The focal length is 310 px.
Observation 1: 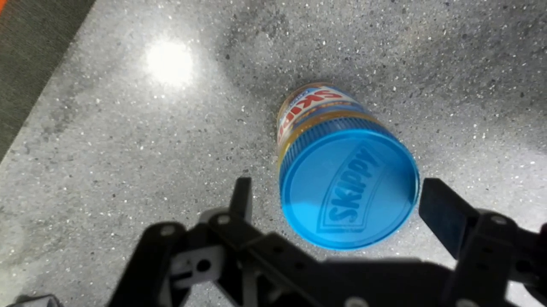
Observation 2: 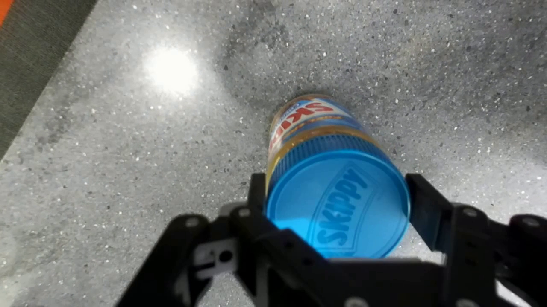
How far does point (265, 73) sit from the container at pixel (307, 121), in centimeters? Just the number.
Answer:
8.7
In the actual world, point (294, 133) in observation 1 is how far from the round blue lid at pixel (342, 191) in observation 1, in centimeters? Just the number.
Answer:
4.2
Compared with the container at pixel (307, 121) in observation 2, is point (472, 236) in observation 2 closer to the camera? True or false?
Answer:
true
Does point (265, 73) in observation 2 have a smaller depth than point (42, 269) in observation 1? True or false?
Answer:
true
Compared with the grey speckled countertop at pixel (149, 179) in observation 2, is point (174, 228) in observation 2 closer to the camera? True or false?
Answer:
true
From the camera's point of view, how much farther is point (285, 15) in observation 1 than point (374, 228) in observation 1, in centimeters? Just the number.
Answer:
8.0
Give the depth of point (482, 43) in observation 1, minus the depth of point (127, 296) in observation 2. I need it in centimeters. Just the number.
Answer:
17.5
